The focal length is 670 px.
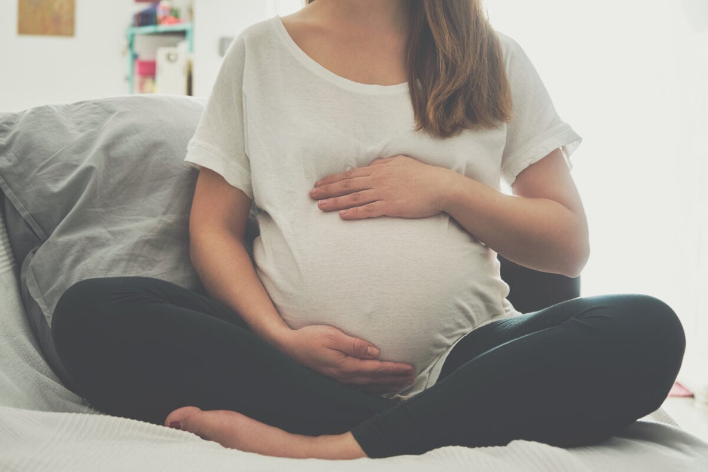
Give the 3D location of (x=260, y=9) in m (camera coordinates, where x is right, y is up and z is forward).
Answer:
(-0.39, 0.94, 2.76)

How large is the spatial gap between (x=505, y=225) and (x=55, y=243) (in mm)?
603

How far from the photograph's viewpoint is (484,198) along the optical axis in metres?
0.87

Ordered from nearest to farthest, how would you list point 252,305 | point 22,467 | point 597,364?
1. point 22,467
2. point 597,364
3. point 252,305

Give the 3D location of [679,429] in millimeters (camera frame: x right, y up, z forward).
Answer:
(340, -201, 693)

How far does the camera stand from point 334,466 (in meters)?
0.59

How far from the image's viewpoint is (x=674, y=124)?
2176 mm

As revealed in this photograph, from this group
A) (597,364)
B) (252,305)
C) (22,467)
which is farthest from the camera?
(252,305)

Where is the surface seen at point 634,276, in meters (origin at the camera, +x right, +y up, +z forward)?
(0.99, -0.14, 2.36)

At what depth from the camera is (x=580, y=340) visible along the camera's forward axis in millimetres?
669

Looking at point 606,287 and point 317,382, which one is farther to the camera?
point 606,287

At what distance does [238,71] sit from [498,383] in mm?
580

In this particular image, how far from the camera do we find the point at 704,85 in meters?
2.01

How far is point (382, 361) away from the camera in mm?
814

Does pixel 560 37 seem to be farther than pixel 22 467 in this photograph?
Yes

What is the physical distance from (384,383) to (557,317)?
224 millimetres

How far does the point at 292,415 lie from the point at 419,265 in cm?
24

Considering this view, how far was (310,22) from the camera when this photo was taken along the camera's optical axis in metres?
1.03

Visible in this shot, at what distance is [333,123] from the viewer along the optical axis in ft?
3.03

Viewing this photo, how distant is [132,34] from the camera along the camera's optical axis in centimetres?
349

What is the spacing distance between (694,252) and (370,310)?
64.4 inches

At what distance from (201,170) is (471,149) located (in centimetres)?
38

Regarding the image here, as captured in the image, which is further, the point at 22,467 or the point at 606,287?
the point at 606,287
